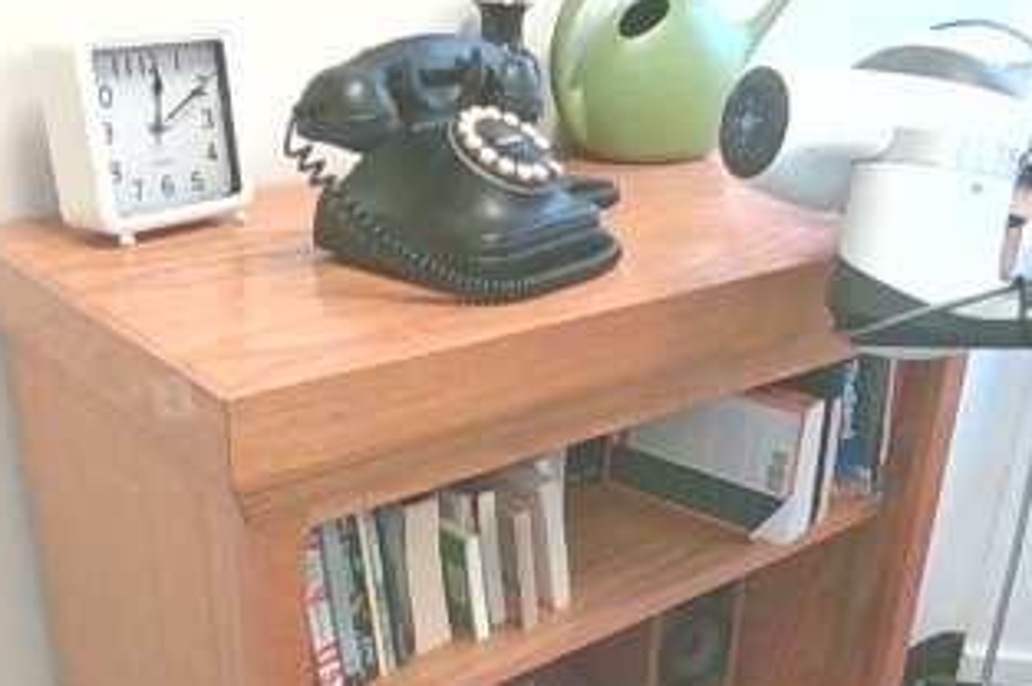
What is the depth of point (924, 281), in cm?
77.2
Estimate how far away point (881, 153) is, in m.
0.779
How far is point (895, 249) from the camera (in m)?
0.776
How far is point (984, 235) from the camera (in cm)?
77.0
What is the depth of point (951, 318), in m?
0.769
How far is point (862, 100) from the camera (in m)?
0.774
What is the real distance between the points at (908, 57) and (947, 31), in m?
0.133
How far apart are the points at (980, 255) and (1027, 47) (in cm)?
22.0
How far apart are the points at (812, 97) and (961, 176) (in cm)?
9.9
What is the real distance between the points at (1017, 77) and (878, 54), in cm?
8.3
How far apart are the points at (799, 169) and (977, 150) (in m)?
0.104
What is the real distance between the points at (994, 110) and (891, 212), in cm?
7.7
